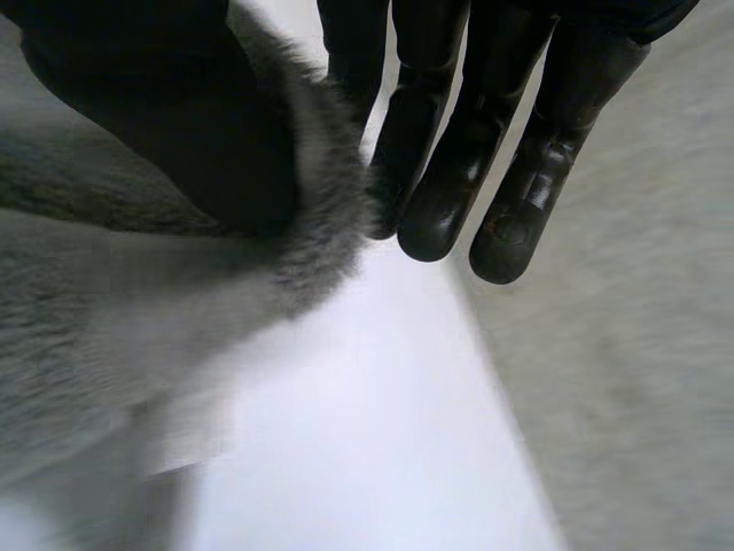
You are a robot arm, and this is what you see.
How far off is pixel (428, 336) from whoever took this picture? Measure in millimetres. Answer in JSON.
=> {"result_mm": 551}
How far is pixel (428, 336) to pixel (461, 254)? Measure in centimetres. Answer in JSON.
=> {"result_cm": 17.8}
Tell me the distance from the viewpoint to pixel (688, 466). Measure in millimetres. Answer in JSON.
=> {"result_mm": 552}
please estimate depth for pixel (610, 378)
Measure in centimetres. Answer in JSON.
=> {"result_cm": 58.9}
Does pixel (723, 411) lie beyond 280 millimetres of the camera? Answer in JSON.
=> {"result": true}
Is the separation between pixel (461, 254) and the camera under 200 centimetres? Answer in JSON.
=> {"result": true}
